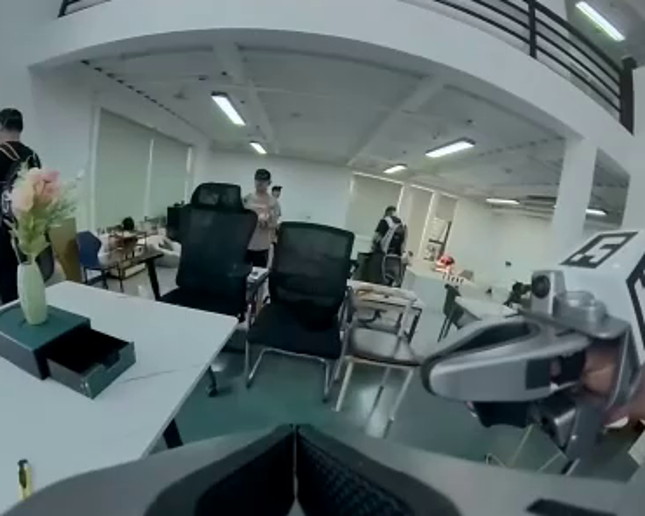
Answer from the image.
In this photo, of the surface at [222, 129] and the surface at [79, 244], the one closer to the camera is the surface at [79, 244].
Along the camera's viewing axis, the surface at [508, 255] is 17.6 ft out.
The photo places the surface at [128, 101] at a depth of 10.5 ft.
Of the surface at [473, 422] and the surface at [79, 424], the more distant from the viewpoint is the surface at [473, 422].
